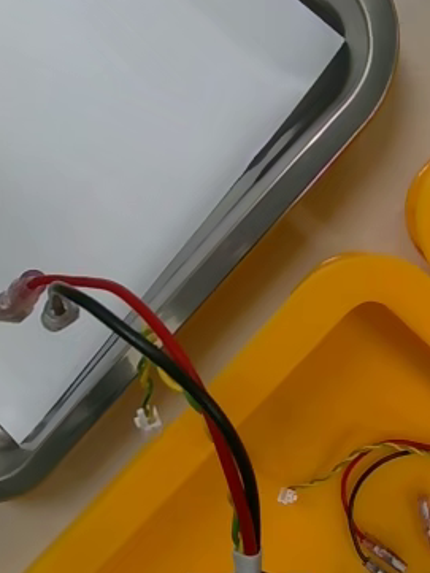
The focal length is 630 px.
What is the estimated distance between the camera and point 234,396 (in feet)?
0.646

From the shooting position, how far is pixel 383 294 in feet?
0.606

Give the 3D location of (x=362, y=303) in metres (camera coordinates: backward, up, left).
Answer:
(-0.192, -0.005, -0.046)

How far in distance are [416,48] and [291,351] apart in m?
0.130

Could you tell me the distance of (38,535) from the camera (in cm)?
29.3

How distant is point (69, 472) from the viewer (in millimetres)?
285

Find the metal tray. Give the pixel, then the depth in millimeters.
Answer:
(362, 5), 203 millimeters

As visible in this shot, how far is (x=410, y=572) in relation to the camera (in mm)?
266

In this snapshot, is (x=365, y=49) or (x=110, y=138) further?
(x=110, y=138)

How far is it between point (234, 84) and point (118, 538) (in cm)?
17.1

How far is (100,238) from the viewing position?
0.260 meters

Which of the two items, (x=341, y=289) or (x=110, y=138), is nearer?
(x=341, y=289)

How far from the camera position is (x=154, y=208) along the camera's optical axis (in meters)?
0.255

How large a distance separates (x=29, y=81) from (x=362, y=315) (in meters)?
0.163

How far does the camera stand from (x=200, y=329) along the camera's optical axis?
10.46 inches

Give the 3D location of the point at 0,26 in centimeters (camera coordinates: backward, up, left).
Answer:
(-25.2, 10.3, 8.4)

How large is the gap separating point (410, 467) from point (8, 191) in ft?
0.666
